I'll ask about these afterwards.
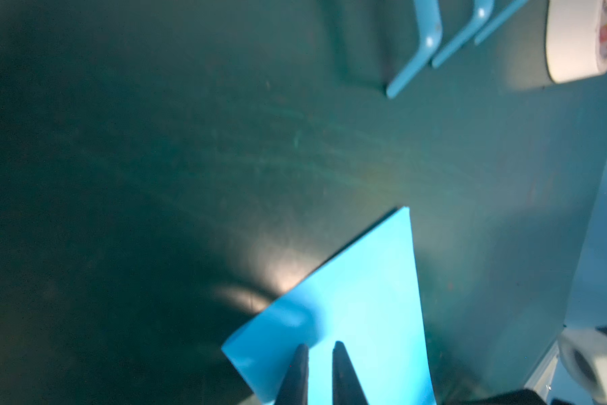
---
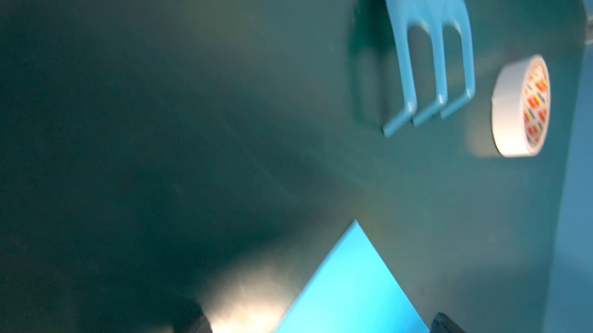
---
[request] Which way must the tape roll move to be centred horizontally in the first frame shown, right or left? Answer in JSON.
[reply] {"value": "left"}
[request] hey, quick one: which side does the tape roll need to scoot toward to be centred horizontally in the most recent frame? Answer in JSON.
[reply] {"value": "left"}
